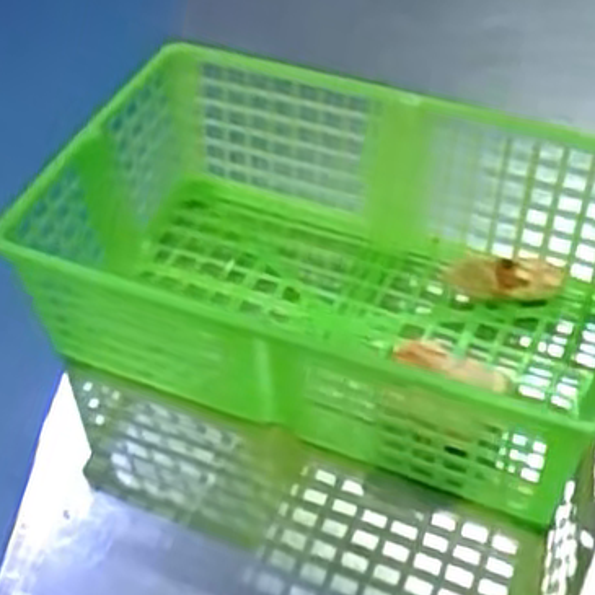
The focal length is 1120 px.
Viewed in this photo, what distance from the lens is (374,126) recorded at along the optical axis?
693mm

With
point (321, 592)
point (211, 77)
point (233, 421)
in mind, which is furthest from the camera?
point (211, 77)

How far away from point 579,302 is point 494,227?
0.069 metres

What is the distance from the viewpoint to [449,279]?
2.267ft

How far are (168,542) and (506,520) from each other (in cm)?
17.6

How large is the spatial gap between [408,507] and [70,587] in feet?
0.595

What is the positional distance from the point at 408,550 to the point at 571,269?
0.730 ft

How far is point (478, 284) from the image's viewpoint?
2.255 ft

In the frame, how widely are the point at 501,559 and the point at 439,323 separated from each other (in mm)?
161

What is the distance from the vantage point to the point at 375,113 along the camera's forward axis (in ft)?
2.251

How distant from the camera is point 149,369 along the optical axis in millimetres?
652

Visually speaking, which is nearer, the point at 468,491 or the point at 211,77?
the point at 468,491

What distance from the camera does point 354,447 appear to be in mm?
613

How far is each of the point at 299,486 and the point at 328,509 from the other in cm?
2.1

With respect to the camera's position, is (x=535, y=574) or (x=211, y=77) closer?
(x=535, y=574)

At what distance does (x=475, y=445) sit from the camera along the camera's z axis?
21.98 inches

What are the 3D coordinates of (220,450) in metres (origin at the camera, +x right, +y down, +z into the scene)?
(-0.043, 0.086, 0.622)

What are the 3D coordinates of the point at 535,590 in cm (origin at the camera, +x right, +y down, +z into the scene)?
(11.9, 14.7, 56.2)

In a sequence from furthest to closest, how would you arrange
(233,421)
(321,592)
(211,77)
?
(211,77), (233,421), (321,592)

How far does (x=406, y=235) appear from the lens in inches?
28.74

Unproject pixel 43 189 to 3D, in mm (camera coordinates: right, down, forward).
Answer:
(-146, -62, 638)

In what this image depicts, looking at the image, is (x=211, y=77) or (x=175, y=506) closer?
(x=175, y=506)

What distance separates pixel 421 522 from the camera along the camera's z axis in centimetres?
58.8
